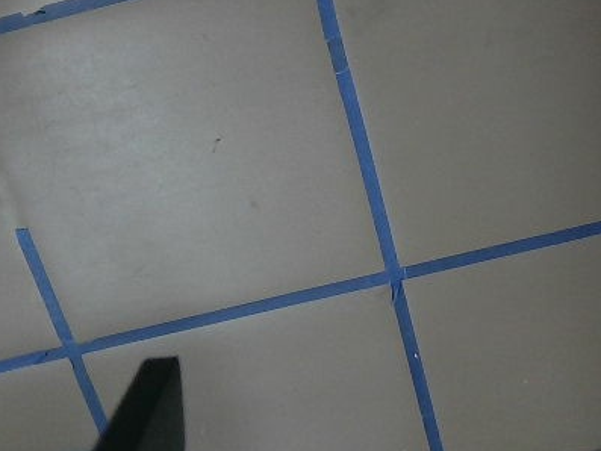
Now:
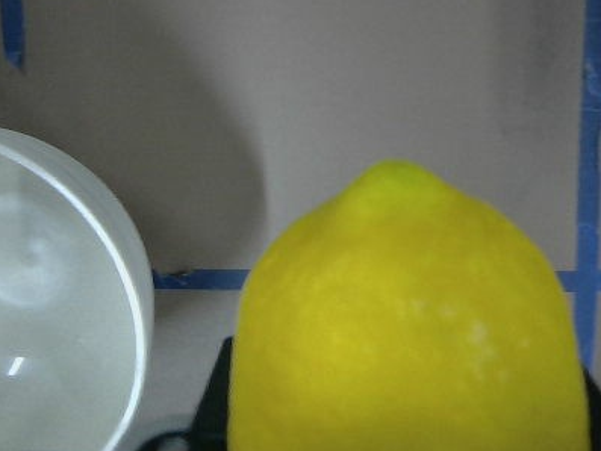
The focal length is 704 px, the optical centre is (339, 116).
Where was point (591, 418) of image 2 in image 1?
on the gripper
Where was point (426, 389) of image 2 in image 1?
moved
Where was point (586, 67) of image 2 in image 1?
out of view
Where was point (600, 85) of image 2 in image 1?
out of view
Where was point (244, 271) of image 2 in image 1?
out of view
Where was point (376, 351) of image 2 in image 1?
moved
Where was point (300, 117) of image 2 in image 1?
out of view
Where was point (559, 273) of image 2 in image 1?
out of view
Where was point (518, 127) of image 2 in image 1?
out of view
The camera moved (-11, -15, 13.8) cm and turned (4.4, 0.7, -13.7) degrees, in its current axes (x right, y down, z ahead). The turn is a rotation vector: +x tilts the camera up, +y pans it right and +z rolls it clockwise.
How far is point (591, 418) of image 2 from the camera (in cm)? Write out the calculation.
In image 1: it moves with the camera, so can't triangulate
Depth ≈ 11.4 cm
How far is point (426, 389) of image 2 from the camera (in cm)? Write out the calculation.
In image 1: it moved, so can't triangulate
Depth ≈ 10.2 cm
